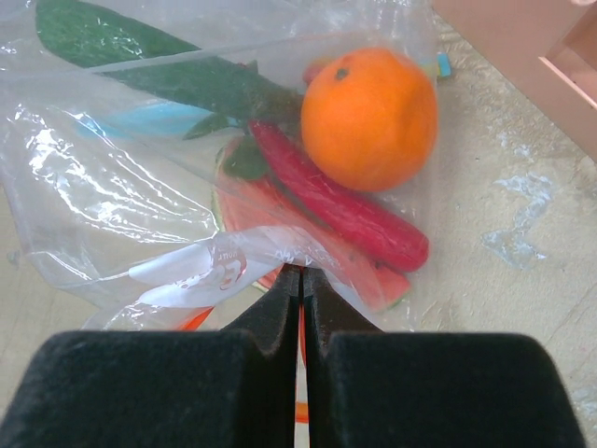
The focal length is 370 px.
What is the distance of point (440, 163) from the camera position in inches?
9.45

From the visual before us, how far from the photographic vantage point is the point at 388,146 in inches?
7.53

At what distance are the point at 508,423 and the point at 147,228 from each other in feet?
1.00

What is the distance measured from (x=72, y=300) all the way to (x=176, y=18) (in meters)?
0.25

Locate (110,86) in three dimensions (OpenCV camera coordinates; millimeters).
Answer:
(-156, -115, 292)

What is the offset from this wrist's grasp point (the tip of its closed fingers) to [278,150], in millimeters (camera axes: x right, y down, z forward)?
(-17, -68, 97)

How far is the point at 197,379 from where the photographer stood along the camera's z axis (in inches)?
1.24

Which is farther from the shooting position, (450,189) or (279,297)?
(450,189)

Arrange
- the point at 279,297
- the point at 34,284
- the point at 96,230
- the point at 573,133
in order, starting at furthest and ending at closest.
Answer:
the point at 34,284, the point at 96,230, the point at 573,133, the point at 279,297

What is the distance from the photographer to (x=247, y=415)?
0.04 metres

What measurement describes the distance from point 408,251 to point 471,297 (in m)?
0.05

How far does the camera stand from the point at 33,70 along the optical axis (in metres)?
0.31

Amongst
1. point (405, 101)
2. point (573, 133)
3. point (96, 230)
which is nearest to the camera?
point (405, 101)

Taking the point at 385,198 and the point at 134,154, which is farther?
the point at 134,154

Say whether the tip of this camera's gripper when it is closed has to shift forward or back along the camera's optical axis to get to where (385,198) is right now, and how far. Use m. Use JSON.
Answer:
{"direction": "forward", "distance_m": 0.100}

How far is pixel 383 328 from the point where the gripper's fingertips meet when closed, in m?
0.13

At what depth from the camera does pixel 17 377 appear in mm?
340

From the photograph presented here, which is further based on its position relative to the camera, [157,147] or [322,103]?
[157,147]

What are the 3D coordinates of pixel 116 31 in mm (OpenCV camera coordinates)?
(-146, -153, 281)

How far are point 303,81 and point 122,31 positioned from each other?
15.0cm

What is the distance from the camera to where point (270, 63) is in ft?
0.87

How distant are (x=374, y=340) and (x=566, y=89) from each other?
219mm

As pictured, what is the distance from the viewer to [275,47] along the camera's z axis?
0.27 metres

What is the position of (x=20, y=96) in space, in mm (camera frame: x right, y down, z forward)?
(-246, -115, 313)

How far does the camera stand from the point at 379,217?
22.6cm

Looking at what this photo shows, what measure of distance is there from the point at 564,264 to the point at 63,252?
38.9 cm

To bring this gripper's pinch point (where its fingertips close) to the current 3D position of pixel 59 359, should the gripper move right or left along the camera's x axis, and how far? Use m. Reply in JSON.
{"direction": "left", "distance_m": 0.021}
